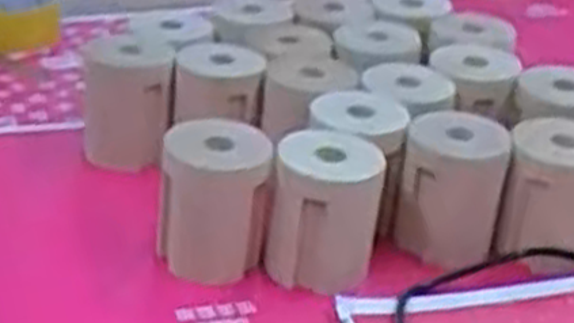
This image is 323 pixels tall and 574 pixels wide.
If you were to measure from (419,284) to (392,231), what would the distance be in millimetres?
51

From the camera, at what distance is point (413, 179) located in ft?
2.744

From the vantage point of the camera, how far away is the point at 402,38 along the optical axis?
39.83 inches

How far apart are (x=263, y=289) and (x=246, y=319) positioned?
0.049m

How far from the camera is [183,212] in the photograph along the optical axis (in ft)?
2.623

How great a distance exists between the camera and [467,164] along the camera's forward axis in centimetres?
82.7

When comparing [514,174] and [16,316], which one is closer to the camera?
[514,174]

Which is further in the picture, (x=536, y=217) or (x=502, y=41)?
(x=502, y=41)

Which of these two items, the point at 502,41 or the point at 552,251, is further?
the point at 502,41

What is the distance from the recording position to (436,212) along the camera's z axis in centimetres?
84.0

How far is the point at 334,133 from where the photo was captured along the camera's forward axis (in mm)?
836

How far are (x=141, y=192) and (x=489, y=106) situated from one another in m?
0.305

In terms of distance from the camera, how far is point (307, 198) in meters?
0.779

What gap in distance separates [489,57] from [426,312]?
0.907ft

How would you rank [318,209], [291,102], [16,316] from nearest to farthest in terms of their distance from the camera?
[318,209]
[291,102]
[16,316]

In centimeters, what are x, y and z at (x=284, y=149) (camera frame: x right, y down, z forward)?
(-0.2, -0.8, 79.5)

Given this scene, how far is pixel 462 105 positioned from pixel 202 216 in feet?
0.814

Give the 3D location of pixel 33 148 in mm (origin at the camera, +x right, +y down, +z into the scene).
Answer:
(-231, -12, 987)

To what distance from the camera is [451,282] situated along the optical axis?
2.733 feet

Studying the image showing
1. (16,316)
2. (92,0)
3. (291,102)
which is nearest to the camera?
(291,102)

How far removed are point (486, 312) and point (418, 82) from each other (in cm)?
20.8

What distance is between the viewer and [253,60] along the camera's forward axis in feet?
3.072

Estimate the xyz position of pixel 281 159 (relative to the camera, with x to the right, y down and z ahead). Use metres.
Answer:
(-0.004, -0.001, 0.785)
